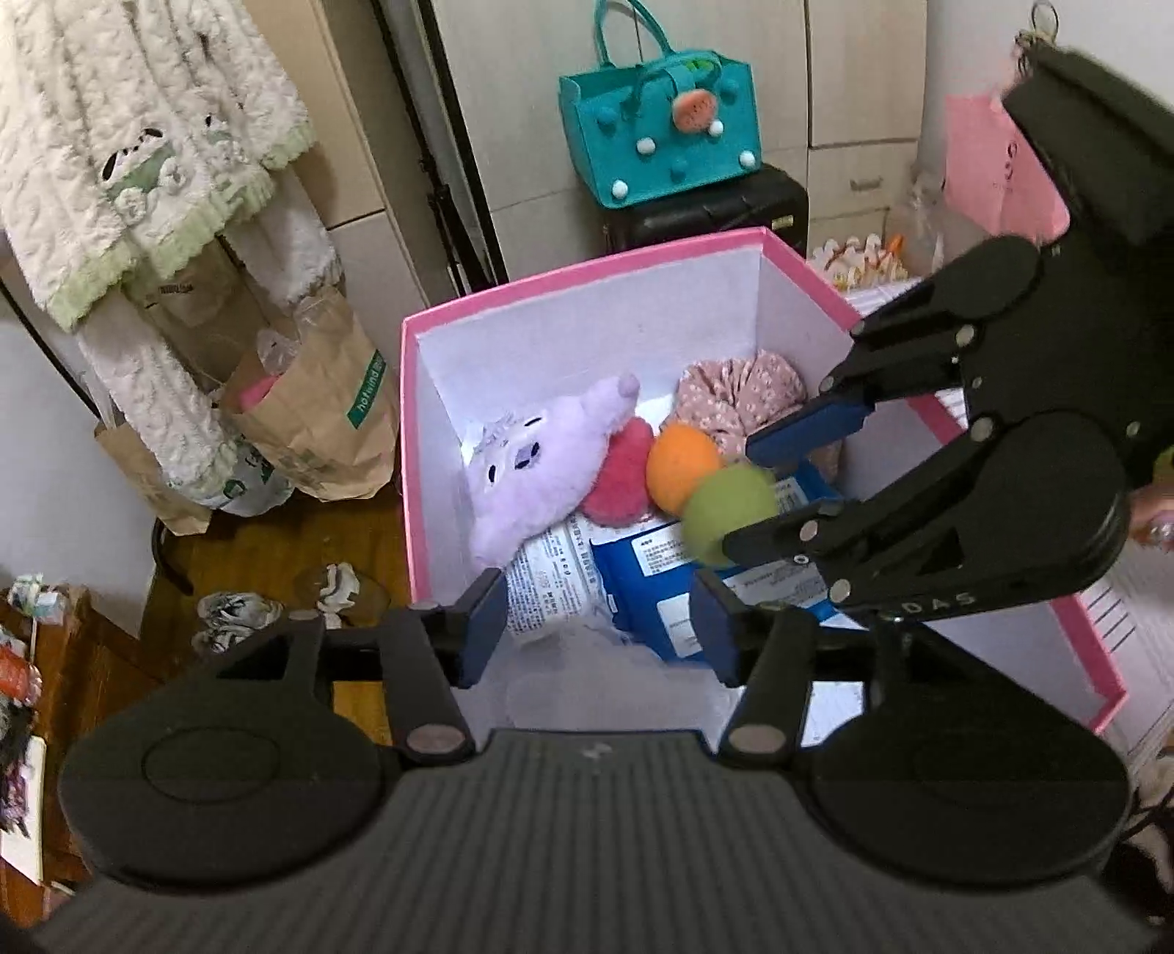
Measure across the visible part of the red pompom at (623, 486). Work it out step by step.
True size ≈ 5.8 cm
Edge pixels: (605, 527), (651, 426)
Size in the image = sqrt((651 - 605)^2 + (527 - 426)^2) = 111 px
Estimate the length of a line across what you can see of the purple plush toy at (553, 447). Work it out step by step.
True size ≈ 9.9 cm
Edge pixels: (471, 517), (636, 379)
Size in the image = sqrt((636 - 471)^2 + (517 - 379)^2) = 215 px
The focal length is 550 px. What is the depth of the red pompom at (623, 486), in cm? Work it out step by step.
Distance = focal length * true size / size in the image = 550 * 5.8 / 111 = 28.7 cm
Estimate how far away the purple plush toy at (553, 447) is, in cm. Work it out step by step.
Distance = focal length * true size / size in the image = 550 * 9.9 / 215 = 25.3 cm
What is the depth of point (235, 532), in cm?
120.5
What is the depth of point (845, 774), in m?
0.048
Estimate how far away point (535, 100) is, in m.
0.789
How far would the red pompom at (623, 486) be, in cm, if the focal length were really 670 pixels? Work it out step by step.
Distance = focal length * true size / size in the image = 670 * 5.8 / 111 = 35.0 cm
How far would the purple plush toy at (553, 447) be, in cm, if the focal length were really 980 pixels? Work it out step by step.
Distance = focal length * true size / size in the image = 980 * 9.9 / 215 = 45.1 cm
